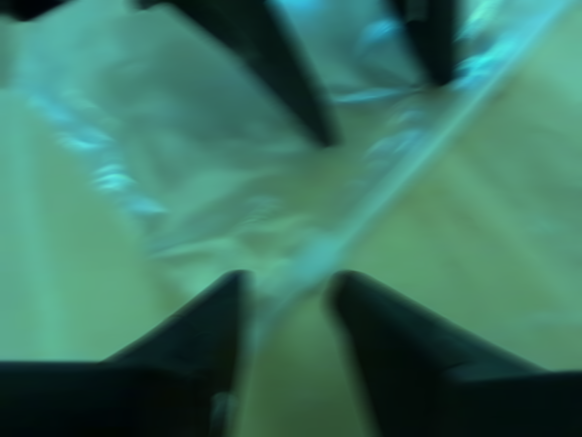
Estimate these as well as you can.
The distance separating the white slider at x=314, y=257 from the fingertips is 0.012 m.
